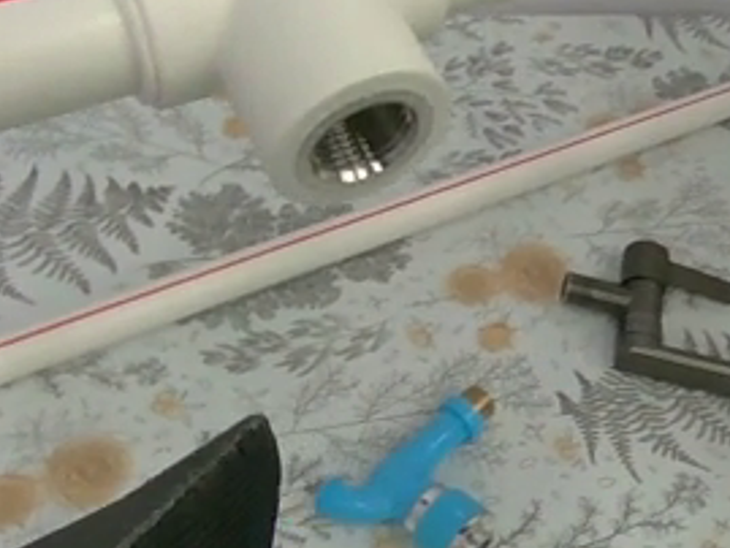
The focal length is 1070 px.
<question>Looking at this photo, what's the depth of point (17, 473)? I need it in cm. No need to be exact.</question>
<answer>Estimated at 57cm.</answer>
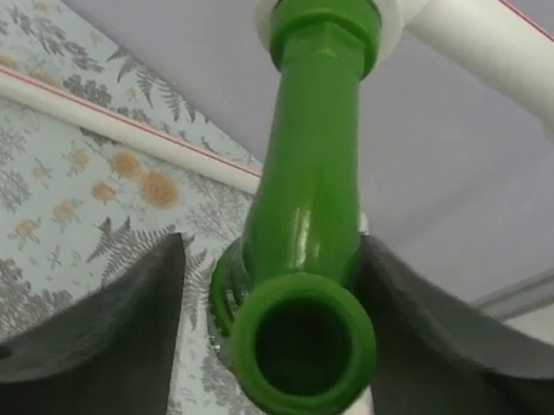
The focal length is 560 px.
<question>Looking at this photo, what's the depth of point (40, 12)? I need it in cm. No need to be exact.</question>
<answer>Estimated at 57cm.</answer>
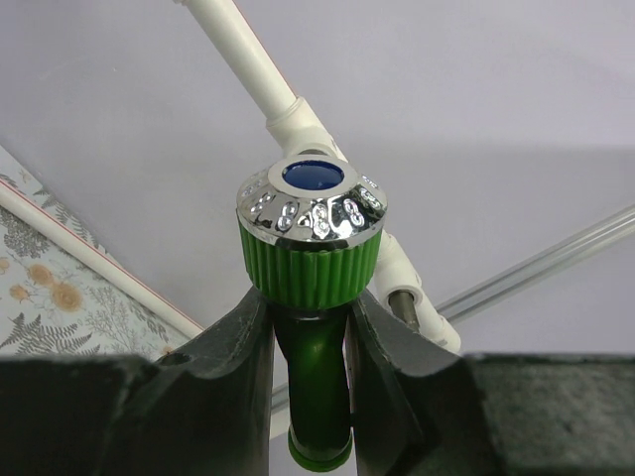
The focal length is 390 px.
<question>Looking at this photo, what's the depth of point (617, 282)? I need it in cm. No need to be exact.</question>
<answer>Estimated at 62cm.</answer>
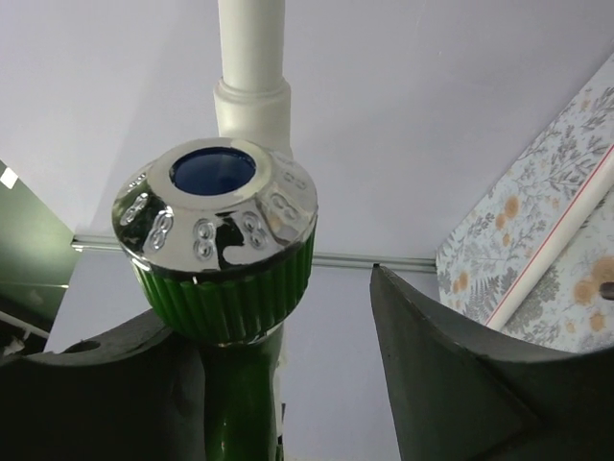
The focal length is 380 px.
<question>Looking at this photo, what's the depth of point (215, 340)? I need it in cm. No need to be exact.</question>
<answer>Estimated at 8cm.</answer>
